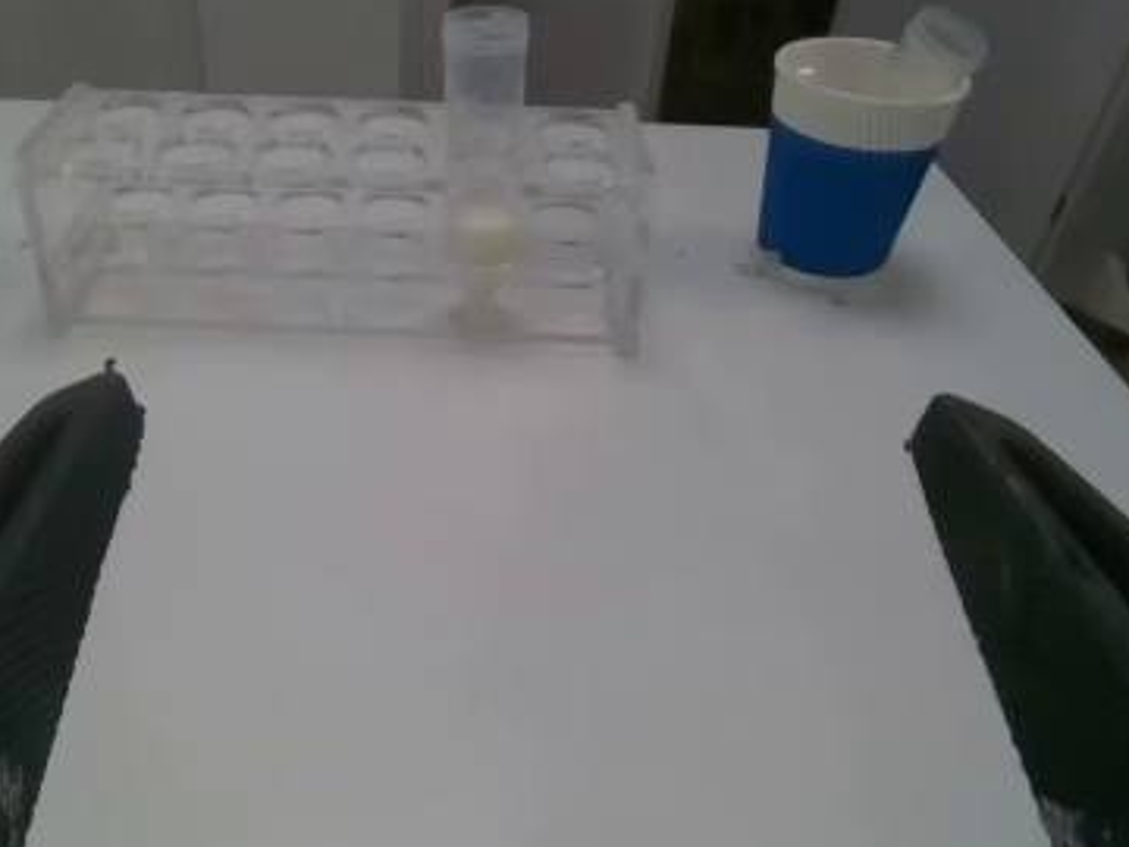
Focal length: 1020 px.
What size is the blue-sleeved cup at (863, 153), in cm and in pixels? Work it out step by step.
Actual size ~ 10.3 cm
Endpoints: (850, 281), (875, 41)
Apparent size = sqrt((875 - 850)**2 + (281 - 41)**2) = 241 px
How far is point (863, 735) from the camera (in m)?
0.276
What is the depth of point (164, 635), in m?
0.296
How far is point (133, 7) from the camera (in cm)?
130.5
